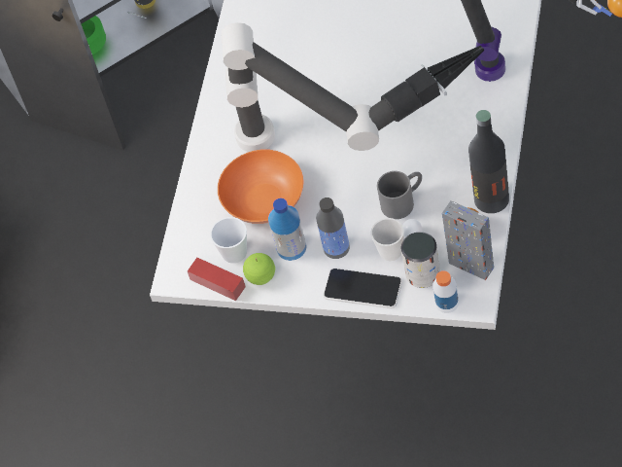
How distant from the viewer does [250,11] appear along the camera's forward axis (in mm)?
4532

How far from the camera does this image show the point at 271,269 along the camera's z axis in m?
4.076

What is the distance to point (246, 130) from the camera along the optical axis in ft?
14.004

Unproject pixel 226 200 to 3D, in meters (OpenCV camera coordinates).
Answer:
(-0.183, -0.071, 4.208)

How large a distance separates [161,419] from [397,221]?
0.938 metres

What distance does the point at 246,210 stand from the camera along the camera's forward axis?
4.216m

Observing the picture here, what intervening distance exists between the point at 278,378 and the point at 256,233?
60.8 cm

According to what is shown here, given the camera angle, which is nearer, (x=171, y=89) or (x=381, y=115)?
(x=381, y=115)

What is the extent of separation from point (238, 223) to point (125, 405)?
0.781m

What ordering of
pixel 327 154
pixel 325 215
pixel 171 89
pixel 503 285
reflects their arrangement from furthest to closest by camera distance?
pixel 171 89 → pixel 503 285 → pixel 327 154 → pixel 325 215

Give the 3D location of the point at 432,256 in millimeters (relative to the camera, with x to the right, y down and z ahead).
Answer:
(251, 47, 3970)

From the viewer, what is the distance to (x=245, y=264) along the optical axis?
4.082 metres

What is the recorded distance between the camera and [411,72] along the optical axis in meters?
4.368

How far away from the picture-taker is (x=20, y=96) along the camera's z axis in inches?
202.96

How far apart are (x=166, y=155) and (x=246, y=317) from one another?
1.843ft

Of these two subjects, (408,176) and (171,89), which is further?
(171,89)

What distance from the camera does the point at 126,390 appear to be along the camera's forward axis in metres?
4.719
